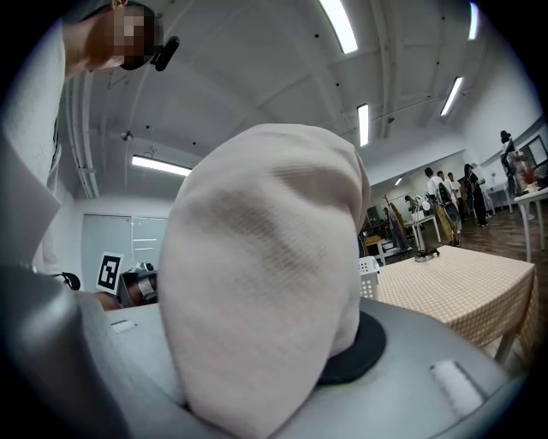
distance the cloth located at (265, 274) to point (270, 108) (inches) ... 119.1
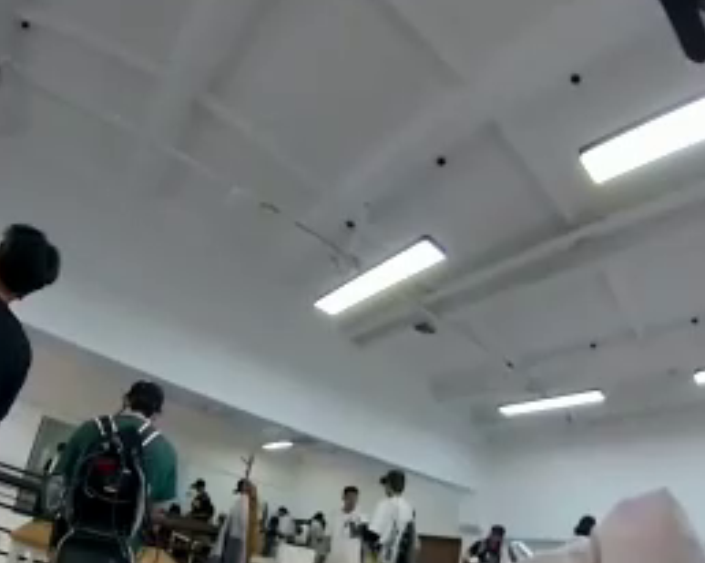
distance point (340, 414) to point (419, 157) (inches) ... 106.9
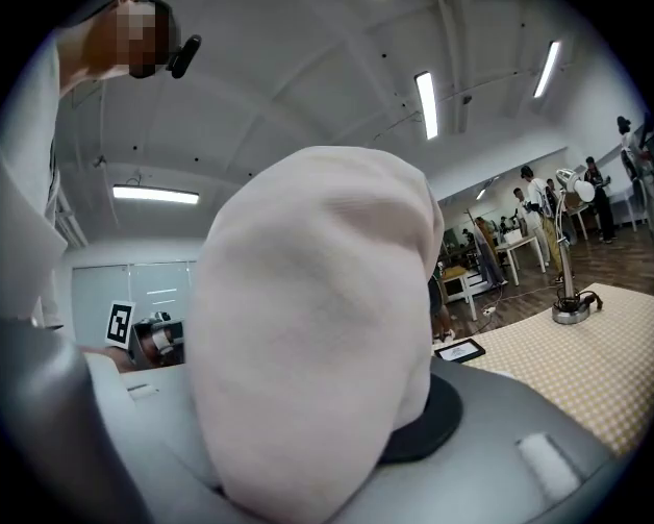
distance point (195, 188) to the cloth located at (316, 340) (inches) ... 139.2
